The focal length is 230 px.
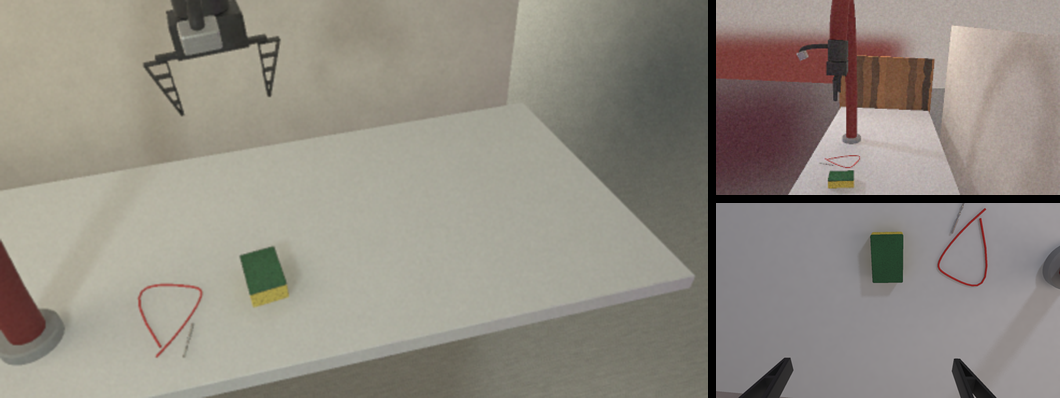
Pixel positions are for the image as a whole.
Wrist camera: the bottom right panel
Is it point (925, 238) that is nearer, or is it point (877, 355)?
point (925, 238)

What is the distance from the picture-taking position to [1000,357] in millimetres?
537

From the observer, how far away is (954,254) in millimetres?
434

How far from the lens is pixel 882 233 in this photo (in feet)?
1.311

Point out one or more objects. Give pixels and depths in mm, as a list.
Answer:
- sponge [887,257]: 405 mm

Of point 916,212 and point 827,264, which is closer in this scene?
point 916,212

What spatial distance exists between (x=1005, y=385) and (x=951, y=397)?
5.50 inches

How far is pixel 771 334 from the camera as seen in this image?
1.711 ft

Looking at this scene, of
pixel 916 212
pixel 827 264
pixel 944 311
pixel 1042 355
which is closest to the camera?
pixel 916 212

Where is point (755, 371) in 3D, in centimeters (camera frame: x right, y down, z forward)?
(-33.4, 17.9, 57.0)

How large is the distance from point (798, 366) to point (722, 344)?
0.601 feet

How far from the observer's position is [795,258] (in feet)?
1.457

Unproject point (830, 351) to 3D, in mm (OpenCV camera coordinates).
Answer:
(-138, 121, 539)

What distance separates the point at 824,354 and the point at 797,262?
0.227m

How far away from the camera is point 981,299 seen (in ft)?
1.553

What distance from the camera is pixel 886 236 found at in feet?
1.277

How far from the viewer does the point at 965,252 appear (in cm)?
43.3

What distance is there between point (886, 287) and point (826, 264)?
128 mm
